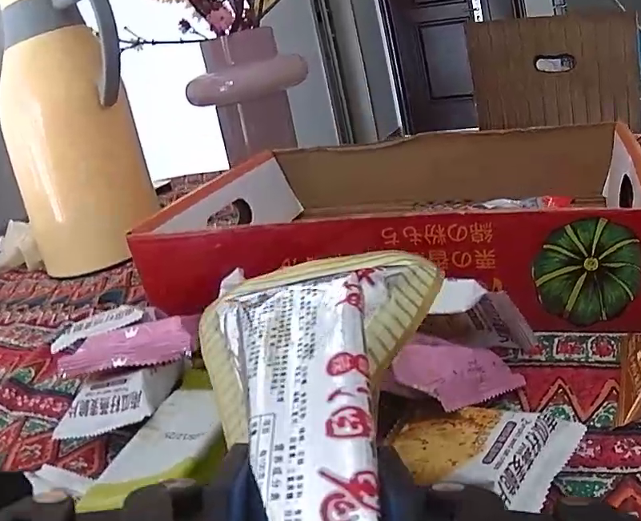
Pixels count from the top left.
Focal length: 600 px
Estimate depth: the spot at <98, 186>. Write numbers in words.
Answer: Fifty-five centimetres
Of the spot at <266, 146> and the spot at <2, 478>, which sits deeper in the scene?
Answer: The spot at <266, 146>
depth from camera for the spot at <266, 90>
Write numbers in words.
Answer: Sixty-six centimetres
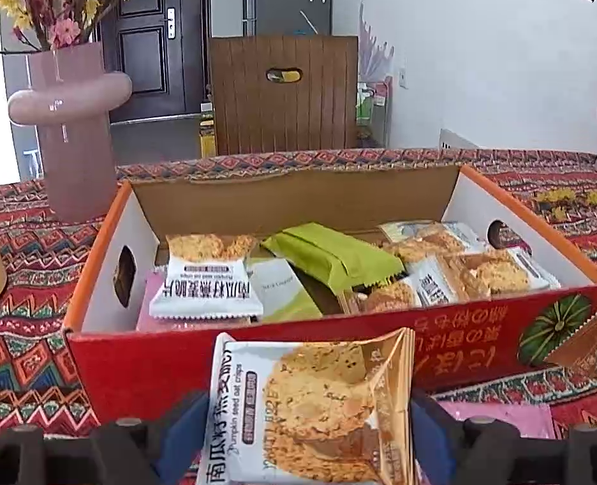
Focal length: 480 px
Estimate depth: the spot at <293, 426>. Write numbers in words.
Answer: Thirteen centimetres
Of the spot at <59, 363> and the spot at <149, 378>, which sits deeper in the scene?
Answer: The spot at <59, 363>
depth from camera for the spot at <212, 248>
Write numbers in words.
Answer: Twenty-eight centimetres
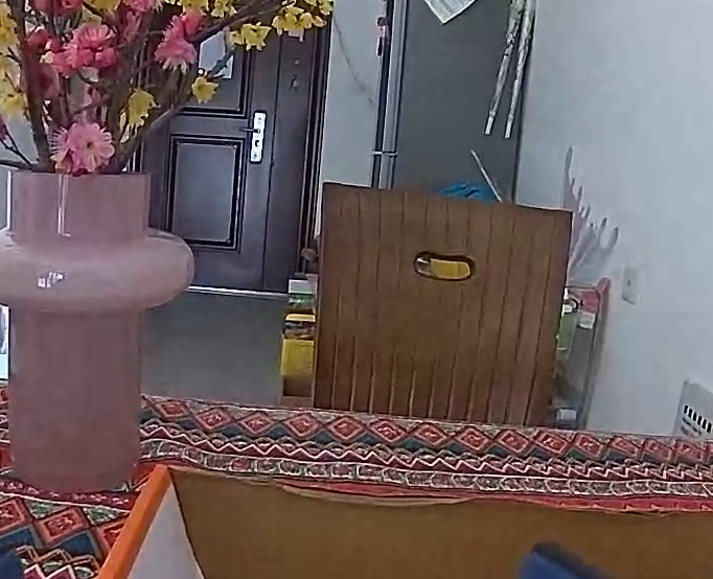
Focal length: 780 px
Estimate depth: the spot at <700, 516>. Write numbers in words.
Answer: Thirty-six centimetres
Of the spot at <636, 284> and the spot at <493, 169>, which sits deeper in the scene?
Answer: The spot at <493, 169>
depth from camera for the spot at <570, 108>
Write numbers in words.
Answer: Two hundred forty-nine centimetres
